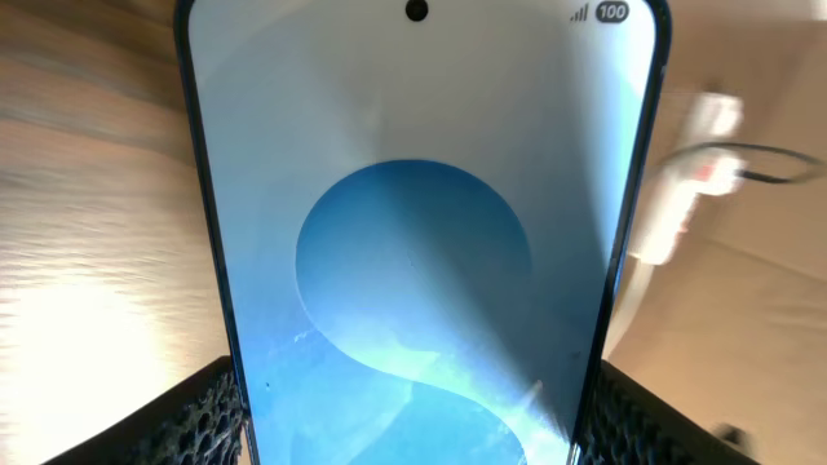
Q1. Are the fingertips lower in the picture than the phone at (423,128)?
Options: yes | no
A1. yes

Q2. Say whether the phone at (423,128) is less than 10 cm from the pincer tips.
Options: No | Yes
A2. Yes

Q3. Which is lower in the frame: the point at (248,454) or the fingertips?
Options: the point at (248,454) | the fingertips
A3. the point at (248,454)

